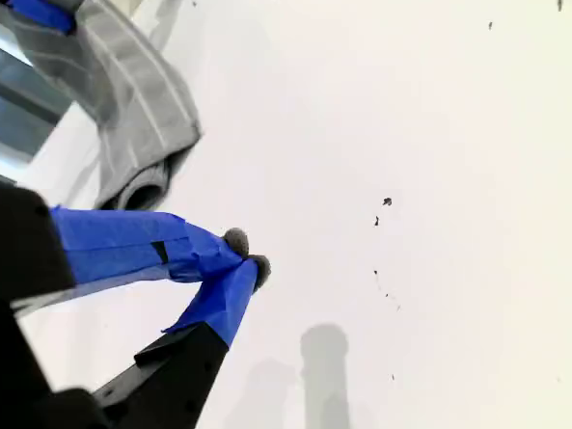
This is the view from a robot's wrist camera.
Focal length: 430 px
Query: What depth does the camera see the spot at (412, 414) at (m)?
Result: 0.136m
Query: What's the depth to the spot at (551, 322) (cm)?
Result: 12.1cm
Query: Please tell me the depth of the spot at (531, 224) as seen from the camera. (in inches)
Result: 5.4in
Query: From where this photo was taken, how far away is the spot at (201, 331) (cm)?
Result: 9.6cm
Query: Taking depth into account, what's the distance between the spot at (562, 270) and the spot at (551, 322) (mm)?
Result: 15mm
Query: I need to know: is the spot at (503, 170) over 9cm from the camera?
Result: Yep
